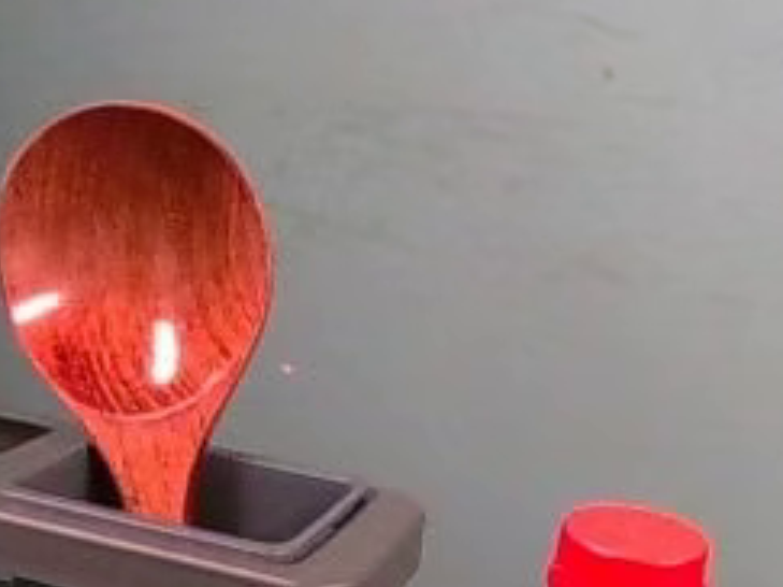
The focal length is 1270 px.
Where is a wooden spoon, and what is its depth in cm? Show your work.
Location: (133, 253)
Endpoints: (70, 408), (187, 122)
Apparent span = √((187 - 70)² + (408 - 122)²) = 309 px
Physical span ≈ 6.6 cm
Depth = focal length × physical span / apparent span = 1270 × 6.6 / 309 = 27.1 cm
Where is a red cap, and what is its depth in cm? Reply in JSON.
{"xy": [629, 582], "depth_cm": 22.5}
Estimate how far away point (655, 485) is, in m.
0.80
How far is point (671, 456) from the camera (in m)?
0.79
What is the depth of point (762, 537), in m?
0.79
